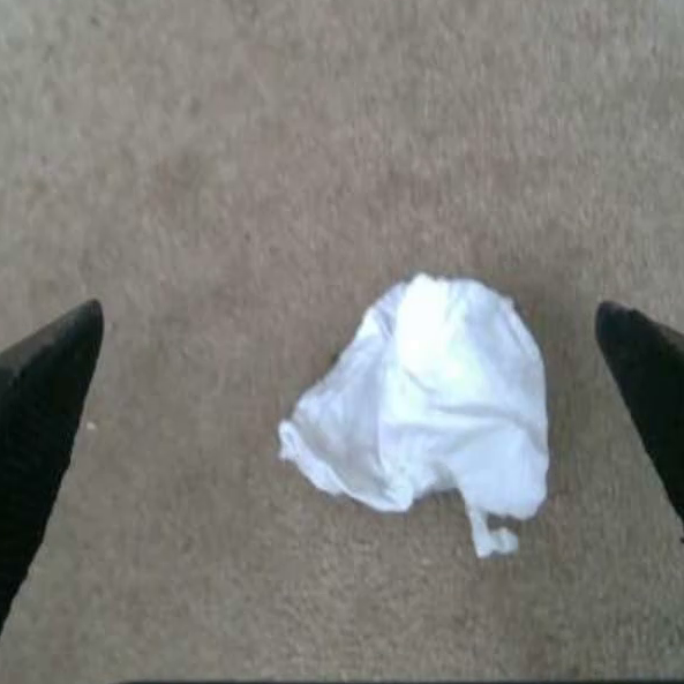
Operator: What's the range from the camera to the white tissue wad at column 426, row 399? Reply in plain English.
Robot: In camera coordinates, the white tissue wad at column 426, row 399 has a depth of 0.211 m.
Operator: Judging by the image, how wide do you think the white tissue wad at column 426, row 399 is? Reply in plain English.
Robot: A grasp on the white tissue wad at column 426, row 399 requires a jaw opening of about 0.084 m.
